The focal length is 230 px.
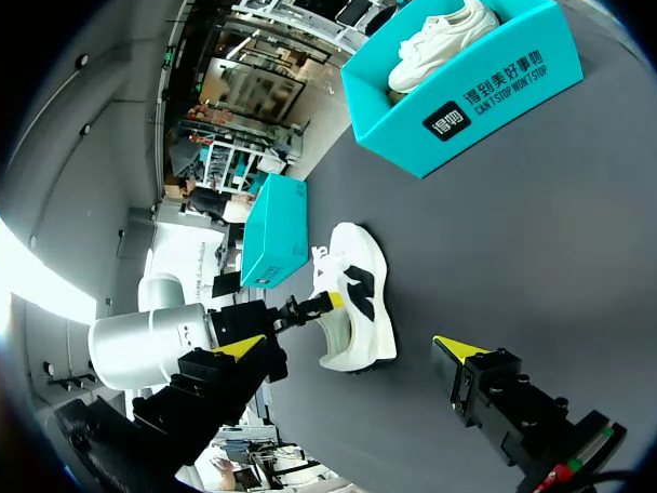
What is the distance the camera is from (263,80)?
4093 mm

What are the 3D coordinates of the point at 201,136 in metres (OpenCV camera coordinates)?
(-1.916, -1.629, 2.711)

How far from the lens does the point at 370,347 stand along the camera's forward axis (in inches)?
13.01

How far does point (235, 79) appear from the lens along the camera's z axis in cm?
386.6

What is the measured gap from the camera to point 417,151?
298 millimetres

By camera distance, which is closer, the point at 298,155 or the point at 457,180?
the point at 457,180

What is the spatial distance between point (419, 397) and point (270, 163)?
3760mm

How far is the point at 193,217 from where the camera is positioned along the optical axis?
177.17 inches

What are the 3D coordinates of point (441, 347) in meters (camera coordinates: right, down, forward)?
(0.050, 0.045, 0.085)

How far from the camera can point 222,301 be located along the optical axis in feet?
6.705

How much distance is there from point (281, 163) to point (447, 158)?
11.787 feet

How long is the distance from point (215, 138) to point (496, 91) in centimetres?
356.7

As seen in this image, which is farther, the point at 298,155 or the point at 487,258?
the point at 298,155

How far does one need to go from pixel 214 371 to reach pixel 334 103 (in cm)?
334.9

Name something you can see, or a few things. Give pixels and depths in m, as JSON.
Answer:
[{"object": "shoebox", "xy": [474, 110], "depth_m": 0.213}]

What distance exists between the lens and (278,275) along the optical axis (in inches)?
30.86

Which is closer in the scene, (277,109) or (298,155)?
(298,155)

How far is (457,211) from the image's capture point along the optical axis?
0.290m
